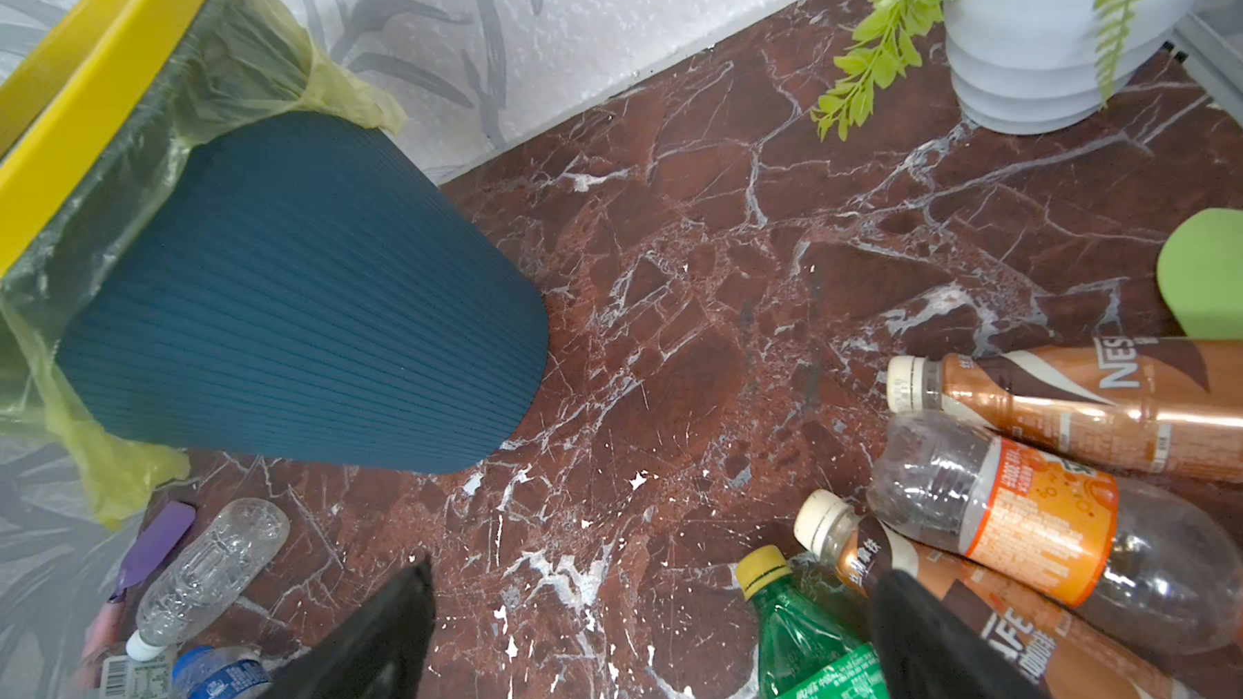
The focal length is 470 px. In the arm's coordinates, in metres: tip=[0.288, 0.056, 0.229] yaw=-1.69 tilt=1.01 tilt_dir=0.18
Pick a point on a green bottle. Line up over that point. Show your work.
Green bottle: at (804, 645)
Where the gripper would land: (809, 585)
Error right in the image ~ -0.002 m
Error up in the image ~ -0.025 m
Image right, in the arm's axes = (cos(yaw), sin(yaw)) = (cos(-1.69), sin(-1.69)) = (-0.119, -0.993)
Image up, in the arm's axes = (-sin(yaw), cos(yaw)) = (0.993, -0.119)
Move = error right * image right + error up * image up = -0.002 * (-0.119, -0.993) + (-0.025) * (0.993, -0.119) = (-0.025, 0.005) m
New position = tip + move = (0.288, 0.056) + (-0.025, 0.005) = (0.263, 0.061) m
Length of the move = sqrt((-0.025)**2 + 0.005**2) = 0.025 m
Already lined up (within 0.02 m)? 0.025 >= 0.02, so no
